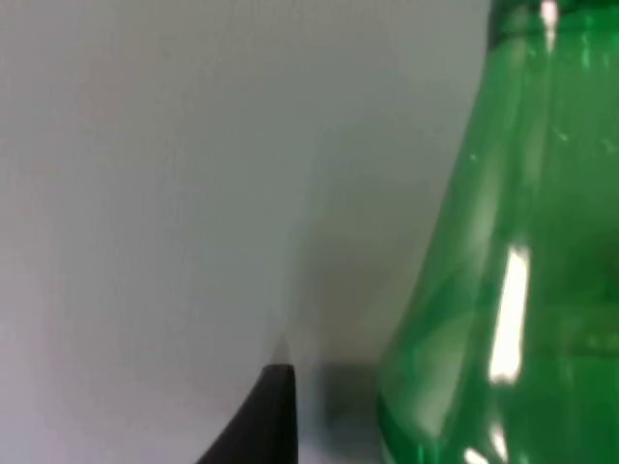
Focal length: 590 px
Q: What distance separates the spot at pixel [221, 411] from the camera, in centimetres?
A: 13.0
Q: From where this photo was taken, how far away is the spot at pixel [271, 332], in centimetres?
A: 12.7
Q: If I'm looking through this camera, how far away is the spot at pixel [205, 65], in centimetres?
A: 11.3
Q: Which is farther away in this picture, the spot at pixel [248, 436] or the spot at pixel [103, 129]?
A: spot at pixel [103, 129]
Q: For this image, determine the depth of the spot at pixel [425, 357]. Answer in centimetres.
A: 12.9
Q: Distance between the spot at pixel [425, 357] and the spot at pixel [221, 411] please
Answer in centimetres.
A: 4.6
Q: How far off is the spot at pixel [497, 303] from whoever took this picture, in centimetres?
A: 12.6
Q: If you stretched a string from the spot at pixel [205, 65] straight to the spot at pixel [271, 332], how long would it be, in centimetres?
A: 5.6
